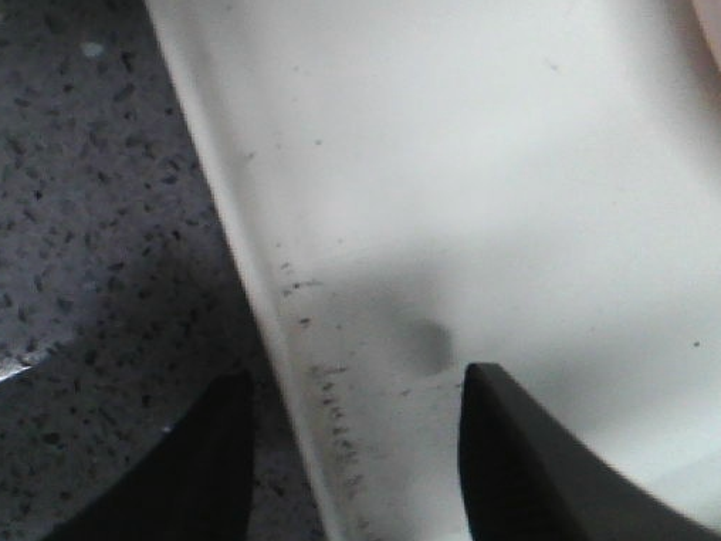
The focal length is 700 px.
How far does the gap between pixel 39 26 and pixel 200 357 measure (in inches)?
2.62

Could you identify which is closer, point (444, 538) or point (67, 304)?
point (67, 304)

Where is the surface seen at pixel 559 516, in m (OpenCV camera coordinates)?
(0.021, 0.026, 0.076)

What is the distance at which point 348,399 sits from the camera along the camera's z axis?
0.145 meters

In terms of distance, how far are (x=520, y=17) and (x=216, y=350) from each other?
0.291ft

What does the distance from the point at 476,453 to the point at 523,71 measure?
77mm

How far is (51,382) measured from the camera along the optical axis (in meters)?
0.130

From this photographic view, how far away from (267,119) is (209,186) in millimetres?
17

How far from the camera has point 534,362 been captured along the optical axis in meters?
0.154

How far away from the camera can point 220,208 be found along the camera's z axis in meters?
0.131

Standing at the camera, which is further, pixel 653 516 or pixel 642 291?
pixel 642 291

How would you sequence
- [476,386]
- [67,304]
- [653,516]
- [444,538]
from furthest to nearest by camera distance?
[444,538]
[67,304]
[476,386]
[653,516]

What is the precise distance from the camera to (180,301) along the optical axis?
5.27 inches

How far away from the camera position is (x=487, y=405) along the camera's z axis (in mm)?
102

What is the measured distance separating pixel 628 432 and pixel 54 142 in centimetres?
13.5

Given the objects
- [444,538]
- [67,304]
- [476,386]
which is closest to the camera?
[476,386]

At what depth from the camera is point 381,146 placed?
14.0cm

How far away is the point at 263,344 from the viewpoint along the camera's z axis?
0.137m

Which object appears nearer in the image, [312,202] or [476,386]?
[476,386]

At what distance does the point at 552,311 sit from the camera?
153 mm

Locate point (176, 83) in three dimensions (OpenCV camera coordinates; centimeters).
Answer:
(-3.4, -3.4, 12.7)

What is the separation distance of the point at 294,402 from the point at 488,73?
3.02 inches

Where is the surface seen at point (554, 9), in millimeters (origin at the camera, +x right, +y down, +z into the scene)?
(39, -52, 139)
